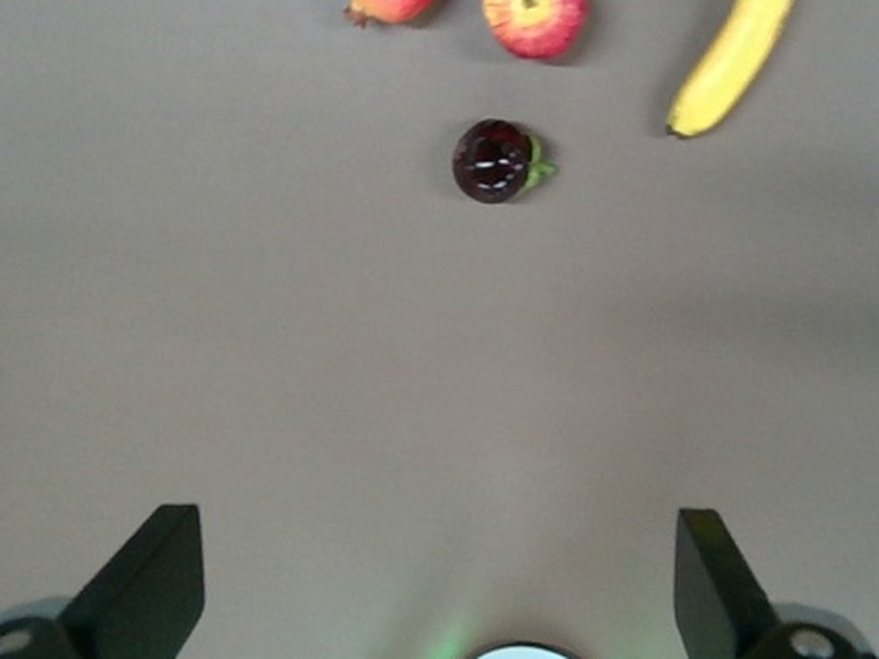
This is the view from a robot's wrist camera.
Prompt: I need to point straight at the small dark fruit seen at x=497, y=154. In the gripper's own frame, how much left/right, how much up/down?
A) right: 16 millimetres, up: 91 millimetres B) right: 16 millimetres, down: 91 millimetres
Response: A)

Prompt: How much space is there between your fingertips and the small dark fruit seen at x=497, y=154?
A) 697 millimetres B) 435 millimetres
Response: B)

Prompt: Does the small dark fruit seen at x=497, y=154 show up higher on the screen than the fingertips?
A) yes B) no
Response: A)

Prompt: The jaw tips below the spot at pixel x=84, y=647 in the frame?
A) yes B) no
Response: B)

